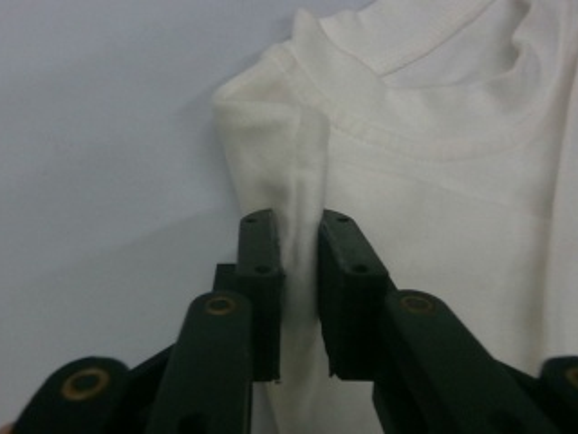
### Say whether the spot at <47, 286> is located less than 70 mm from the camera that shot this.
a: Yes
b: No
b: No

### Give the depth of the spot at <432, 223> relative to the camera.
a: 125 mm
b: 66 mm
c: 35 mm
a: 125 mm

### Say the depth of the shirt at pixel <465, 208>.
a: 242 mm
b: 129 mm
b: 129 mm

### Estimate depth: the spot at <224, 154>.
a: 75 mm
b: 109 mm
b: 109 mm

